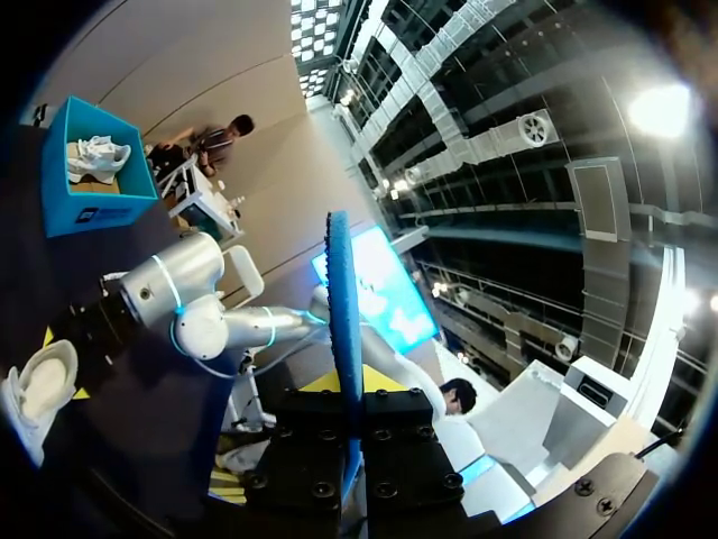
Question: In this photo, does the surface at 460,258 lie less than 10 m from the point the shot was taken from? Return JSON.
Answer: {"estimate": true}

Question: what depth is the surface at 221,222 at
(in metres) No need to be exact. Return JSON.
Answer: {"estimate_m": 1.6}

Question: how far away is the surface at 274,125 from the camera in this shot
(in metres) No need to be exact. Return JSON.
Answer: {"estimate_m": 2.1}

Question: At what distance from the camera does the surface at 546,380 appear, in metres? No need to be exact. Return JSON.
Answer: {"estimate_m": 1.5}

